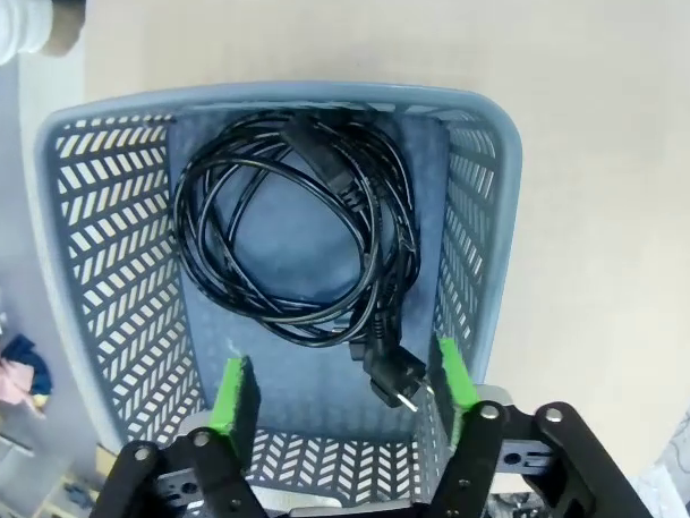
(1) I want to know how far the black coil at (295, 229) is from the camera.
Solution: approx. 11 inches
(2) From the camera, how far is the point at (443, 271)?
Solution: approx. 11 inches
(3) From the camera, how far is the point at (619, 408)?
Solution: approx. 13 inches
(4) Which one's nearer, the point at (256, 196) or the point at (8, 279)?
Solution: the point at (256, 196)
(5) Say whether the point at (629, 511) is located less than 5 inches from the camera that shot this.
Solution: yes
